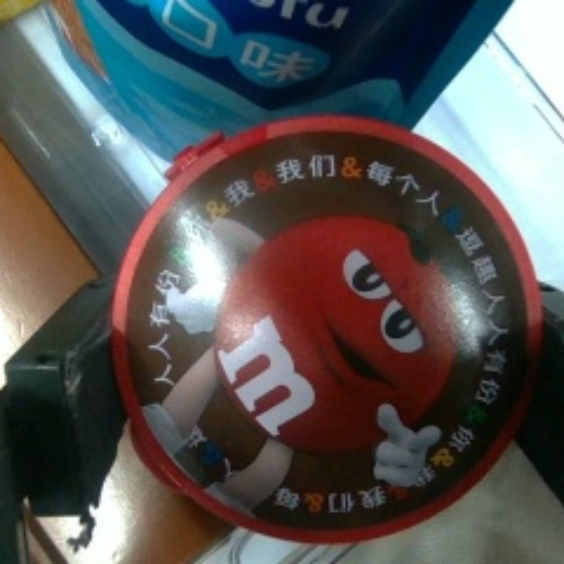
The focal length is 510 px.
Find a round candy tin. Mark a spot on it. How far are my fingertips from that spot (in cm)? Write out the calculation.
Where the fingertips would meet: pixel (300, 311), depth ≈ 11.2 cm
Round candy tin: pixel (327, 304), depth ≈ 7.7 cm
Forward = object depth - fingertip depth = 7.7 - 11.2 = -3.5 cm
Right of the fingertips ≈ 0.1 cm
Down from the fingertips ≈ -0.3 cm
Distance = √(forward² + right² + down²) = √((-3.5)² + 0.1² + (-0.3)²) = 3.5 cm
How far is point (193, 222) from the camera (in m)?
0.077
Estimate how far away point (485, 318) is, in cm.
7.8
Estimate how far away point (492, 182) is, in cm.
19.6
